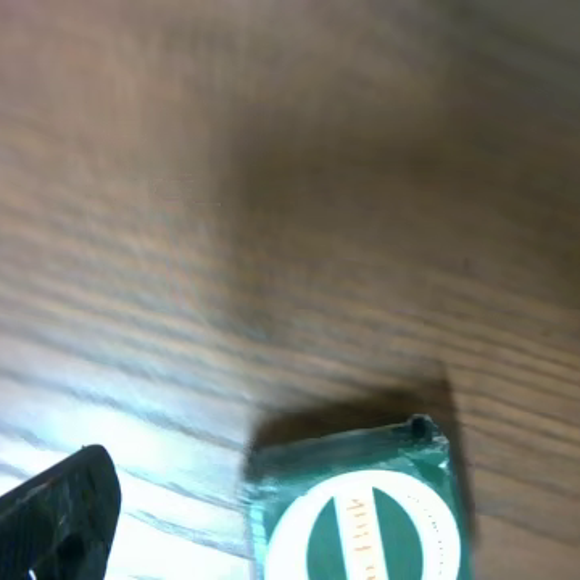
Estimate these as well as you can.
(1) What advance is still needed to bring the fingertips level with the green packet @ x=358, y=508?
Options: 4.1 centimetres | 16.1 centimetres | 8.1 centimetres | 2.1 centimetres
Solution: 4.1 centimetres
